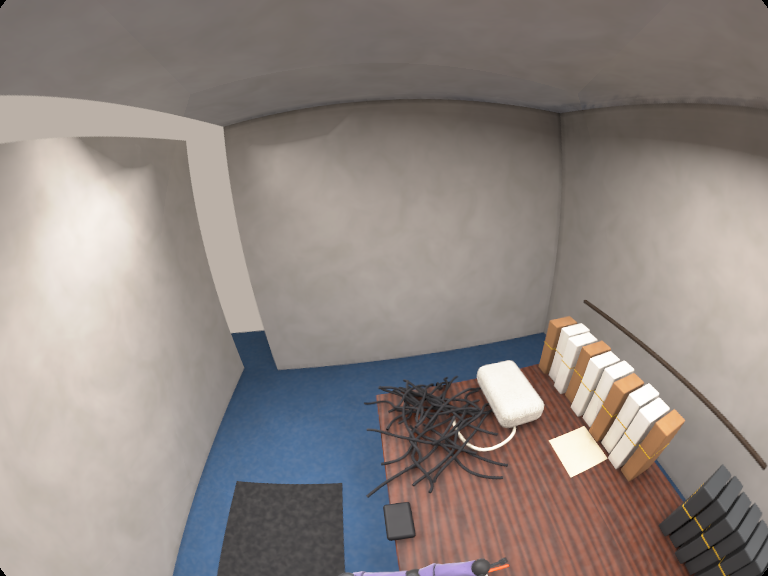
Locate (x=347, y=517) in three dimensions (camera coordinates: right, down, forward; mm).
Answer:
(-255, 1602, 1540)

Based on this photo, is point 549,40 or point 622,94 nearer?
point 549,40

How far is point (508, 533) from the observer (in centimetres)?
79.8

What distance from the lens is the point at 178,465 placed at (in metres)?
1.519

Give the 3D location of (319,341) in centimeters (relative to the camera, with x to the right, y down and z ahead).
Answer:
(-70.6, 58.6, 304.7)

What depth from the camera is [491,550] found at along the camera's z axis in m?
0.744

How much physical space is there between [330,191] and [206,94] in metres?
1.406

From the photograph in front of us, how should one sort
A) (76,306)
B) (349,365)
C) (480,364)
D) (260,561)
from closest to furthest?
(76,306) < (260,561) < (480,364) < (349,365)

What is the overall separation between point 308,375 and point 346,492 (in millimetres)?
1524

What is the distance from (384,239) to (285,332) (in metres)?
1.457

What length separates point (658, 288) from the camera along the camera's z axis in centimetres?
151.3

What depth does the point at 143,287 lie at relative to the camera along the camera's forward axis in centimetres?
158.3

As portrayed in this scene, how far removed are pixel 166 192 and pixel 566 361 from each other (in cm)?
324.5

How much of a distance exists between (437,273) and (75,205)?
305.8cm

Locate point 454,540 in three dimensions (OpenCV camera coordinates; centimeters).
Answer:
(28.7, 102.8, 82.1)

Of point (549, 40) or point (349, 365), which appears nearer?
point (549, 40)

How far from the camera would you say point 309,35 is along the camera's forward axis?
2.721 ft

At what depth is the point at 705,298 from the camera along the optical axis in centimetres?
105.3

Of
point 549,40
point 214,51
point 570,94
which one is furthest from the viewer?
point 570,94

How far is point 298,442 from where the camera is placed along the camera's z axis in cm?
218.9

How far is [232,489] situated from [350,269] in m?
2.285

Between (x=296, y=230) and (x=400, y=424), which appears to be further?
(x=296, y=230)

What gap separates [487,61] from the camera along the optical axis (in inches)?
46.92
